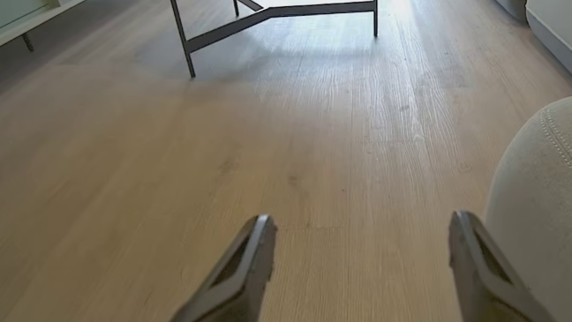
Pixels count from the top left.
The distance from the camera to the spot at pixel (361, 101) is 1.18 m.
In terms of distance to the camera, between the spot at pixel (278, 95) and the spot at pixel (399, 21) the larger belongs to the spot at pixel (399, 21).
The direct distance between the spot at pixel (163, 103) and the spot at pixel (399, 21) works out to 0.95 m.
Depth comparison of the spot at pixel (262, 33) and the spot at pixel (163, 103): the farther is the spot at pixel (262, 33).
The range from the camera to the spot at pixel (562, 33) is 1.09 m.
The z-distance from the camera to the spot at pixel (230, 103) is 1.27 m.
Going straight from the spot at pixel (278, 95) to the spot at pixel (262, 33) covers 0.55 m.
